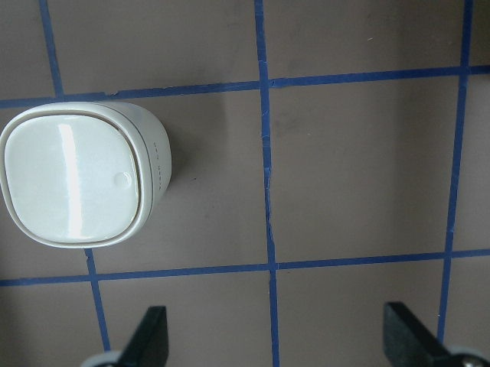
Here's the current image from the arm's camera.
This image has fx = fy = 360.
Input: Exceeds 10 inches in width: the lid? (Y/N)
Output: N
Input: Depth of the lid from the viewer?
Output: 12 inches
